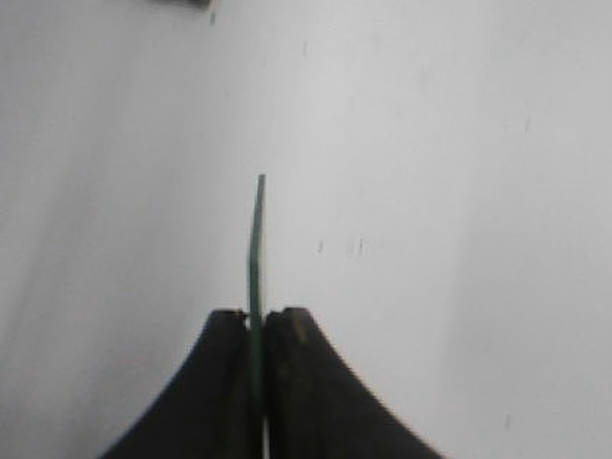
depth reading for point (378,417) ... 3.4 inches.
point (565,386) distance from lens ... 11.3 inches.
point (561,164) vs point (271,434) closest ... Point (271,434).
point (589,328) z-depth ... 11.5 inches.
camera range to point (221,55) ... 13.3 inches.
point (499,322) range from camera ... 11.6 inches.
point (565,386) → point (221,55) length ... 8.1 inches.
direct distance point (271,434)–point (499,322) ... 8.2 inches.
